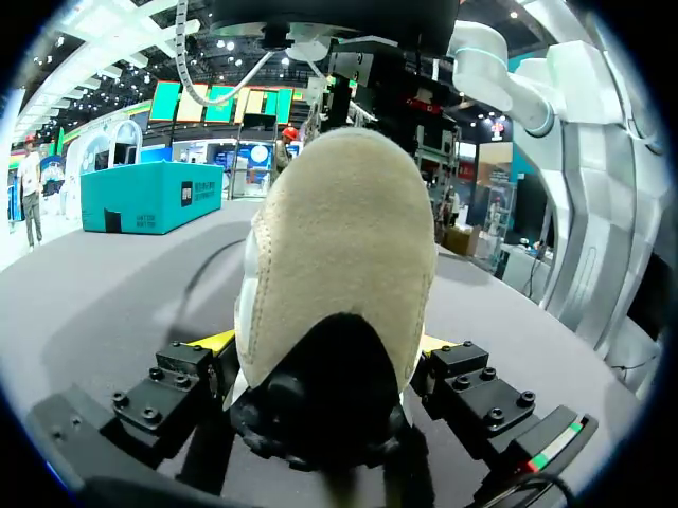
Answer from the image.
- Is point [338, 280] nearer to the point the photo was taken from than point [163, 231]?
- Yes.
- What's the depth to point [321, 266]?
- About 6.1 cm.
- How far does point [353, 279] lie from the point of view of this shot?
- About 6.1 cm.
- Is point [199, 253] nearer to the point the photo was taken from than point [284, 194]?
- No.
